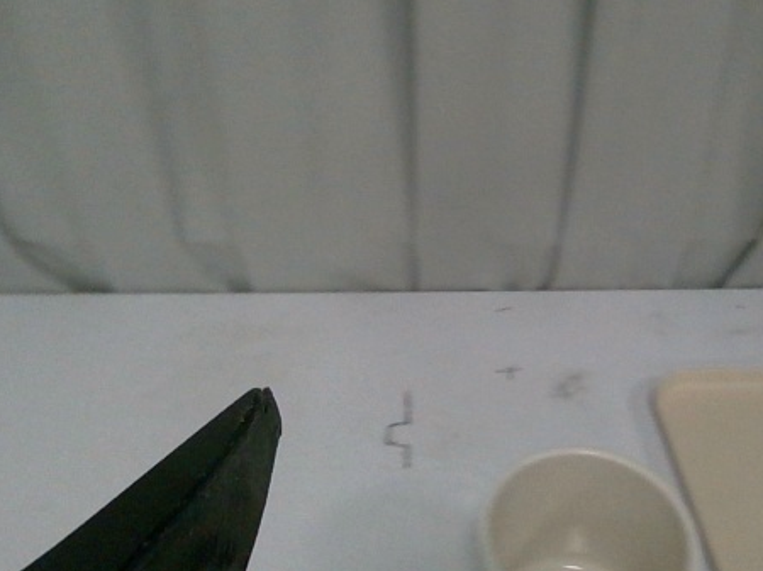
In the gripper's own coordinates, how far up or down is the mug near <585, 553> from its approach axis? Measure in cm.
26.4 down
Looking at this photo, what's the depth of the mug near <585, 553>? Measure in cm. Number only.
37.5
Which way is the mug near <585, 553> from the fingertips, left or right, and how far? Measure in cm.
5.2 to the right
